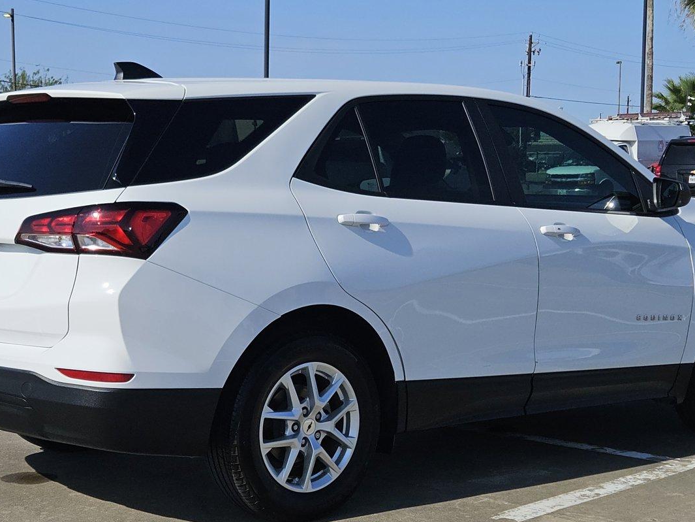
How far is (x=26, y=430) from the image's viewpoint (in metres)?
4.44

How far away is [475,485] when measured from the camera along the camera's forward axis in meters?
5.39

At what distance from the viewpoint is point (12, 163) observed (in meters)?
4.70

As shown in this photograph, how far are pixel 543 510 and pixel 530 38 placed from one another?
2307 inches

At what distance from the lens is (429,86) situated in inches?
214

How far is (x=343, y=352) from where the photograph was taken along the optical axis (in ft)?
15.6

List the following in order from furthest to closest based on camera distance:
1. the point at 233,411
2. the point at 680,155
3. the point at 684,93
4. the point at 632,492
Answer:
the point at 684,93 > the point at 680,155 > the point at 632,492 > the point at 233,411

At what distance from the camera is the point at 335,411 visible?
4.80 meters

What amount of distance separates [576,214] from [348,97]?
51.2 inches

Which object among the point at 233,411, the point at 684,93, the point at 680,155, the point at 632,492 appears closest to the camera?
the point at 233,411

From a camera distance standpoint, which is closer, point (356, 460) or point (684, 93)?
point (356, 460)

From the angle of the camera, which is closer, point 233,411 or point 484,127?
point 233,411

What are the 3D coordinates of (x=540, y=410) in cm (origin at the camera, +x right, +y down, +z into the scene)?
(88, 68, 554)

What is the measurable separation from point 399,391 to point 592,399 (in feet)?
3.97

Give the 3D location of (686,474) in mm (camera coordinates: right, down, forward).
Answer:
(1561, 983, 5622)

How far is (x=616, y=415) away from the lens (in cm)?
703

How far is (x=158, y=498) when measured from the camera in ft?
16.7

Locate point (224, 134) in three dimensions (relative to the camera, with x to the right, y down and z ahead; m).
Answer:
(-0.47, -0.48, 4.65)

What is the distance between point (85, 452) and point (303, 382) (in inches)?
65.8

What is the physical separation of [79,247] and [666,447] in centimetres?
334

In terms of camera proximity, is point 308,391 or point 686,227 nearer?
point 308,391

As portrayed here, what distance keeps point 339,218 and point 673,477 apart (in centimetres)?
206

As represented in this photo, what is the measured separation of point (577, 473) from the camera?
5.64 metres
